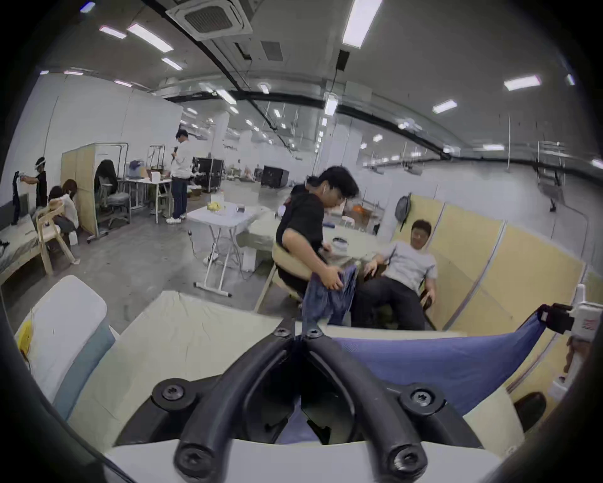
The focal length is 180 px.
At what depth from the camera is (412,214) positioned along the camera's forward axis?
8.272 ft

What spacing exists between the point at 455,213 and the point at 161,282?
10.730 feet

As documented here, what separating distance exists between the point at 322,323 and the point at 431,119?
8.276m

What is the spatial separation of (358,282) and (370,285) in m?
0.082

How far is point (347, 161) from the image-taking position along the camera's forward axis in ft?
18.463

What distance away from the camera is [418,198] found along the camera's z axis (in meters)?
2.424

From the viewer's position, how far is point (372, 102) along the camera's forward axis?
16.472ft

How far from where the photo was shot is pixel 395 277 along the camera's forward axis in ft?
4.224

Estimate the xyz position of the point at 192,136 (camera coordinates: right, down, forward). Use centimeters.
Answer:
(-396.2, -386.1, 496.6)

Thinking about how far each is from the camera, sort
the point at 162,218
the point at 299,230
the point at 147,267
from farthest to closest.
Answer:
1. the point at 162,218
2. the point at 147,267
3. the point at 299,230

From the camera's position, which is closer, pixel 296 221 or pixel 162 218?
pixel 296 221

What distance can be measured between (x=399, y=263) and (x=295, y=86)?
617.6cm

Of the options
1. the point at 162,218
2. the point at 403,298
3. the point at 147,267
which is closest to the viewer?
the point at 403,298

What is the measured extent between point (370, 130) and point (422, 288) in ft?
20.804

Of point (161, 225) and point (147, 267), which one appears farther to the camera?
point (161, 225)

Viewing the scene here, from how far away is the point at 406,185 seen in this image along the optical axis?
2.980m

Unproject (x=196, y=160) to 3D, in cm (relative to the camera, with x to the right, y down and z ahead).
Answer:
(-341.2, -266.0, 476.4)

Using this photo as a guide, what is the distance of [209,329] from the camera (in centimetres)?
62.4

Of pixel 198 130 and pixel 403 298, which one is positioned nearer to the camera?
pixel 403 298

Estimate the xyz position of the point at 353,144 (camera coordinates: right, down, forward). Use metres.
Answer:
(1.786, -3.370, 5.419)

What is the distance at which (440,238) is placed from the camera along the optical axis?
180.3 cm

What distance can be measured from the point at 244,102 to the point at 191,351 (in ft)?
24.397

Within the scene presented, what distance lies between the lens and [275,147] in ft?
21.524
